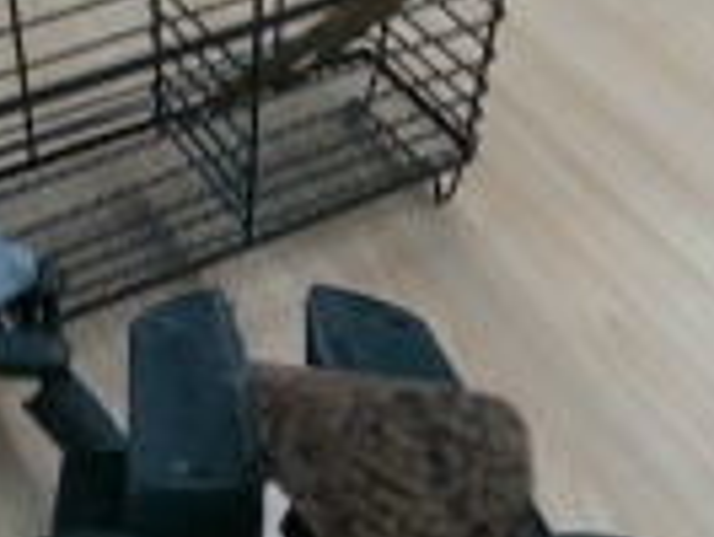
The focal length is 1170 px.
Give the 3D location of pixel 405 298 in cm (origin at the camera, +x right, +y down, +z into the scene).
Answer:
(1.7, 1.2, 46.2)

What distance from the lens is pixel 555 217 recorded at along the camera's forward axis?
499 millimetres

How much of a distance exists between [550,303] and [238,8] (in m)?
0.226

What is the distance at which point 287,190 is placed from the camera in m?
0.494

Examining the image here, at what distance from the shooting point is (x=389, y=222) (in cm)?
48.8

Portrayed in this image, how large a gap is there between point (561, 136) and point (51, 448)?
26.4 cm

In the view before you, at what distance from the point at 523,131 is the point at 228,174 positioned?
13.3 cm

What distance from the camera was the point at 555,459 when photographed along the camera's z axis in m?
0.415

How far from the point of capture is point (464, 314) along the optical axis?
458mm

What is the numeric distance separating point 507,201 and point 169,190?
14.1cm

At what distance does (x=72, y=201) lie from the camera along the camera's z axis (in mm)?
481

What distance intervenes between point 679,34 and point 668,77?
3.6cm

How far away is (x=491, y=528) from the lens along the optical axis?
7.7 cm

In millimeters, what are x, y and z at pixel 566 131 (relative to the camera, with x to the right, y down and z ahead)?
(89, -59, 536)

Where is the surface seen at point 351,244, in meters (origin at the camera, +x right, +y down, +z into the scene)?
(-0.004, -0.009, 0.479)

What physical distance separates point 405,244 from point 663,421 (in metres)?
0.119

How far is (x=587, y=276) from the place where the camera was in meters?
0.476

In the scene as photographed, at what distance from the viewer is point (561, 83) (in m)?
0.560
